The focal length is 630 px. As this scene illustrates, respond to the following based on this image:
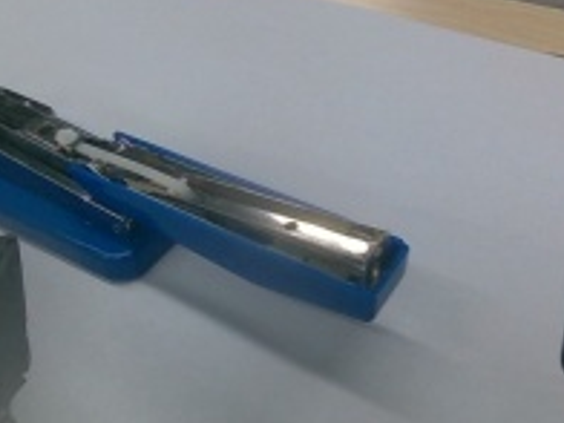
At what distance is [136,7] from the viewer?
37.3cm

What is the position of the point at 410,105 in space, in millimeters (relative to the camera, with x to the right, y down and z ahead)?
(58, -48, 291)

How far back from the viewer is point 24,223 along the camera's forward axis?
0.221 meters

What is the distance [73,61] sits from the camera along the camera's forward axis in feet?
1.065

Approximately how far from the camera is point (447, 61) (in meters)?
0.320

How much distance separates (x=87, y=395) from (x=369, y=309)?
0.085m

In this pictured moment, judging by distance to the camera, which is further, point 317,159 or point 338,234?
point 317,159

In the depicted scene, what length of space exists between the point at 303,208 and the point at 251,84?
0.452 feet

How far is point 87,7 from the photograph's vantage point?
0.374 metres

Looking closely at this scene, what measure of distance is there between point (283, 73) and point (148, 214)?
139 millimetres

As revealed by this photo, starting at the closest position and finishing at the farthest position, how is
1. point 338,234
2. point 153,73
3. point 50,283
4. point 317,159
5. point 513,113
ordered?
point 338,234 < point 50,283 < point 317,159 < point 513,113 < point 153,73

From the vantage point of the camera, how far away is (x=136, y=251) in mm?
208

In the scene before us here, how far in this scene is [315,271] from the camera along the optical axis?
0.170 meters

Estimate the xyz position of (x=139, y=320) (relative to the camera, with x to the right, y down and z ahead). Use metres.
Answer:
(-0.046, 0.035, 0.199)

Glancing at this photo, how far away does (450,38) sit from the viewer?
0.336 metres

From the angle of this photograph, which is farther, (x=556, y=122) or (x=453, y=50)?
(x=453, y=50)

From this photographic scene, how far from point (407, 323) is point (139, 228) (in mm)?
94

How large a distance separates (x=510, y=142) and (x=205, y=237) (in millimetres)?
148

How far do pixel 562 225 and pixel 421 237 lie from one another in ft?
0.168

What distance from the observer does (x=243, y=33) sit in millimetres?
346

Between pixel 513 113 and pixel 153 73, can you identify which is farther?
pixel 153 73

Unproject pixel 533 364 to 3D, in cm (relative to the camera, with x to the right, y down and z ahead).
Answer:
(7.4, 4.5, 18.8)

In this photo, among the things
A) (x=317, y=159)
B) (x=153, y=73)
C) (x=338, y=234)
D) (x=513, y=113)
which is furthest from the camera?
(x=153, y=73)
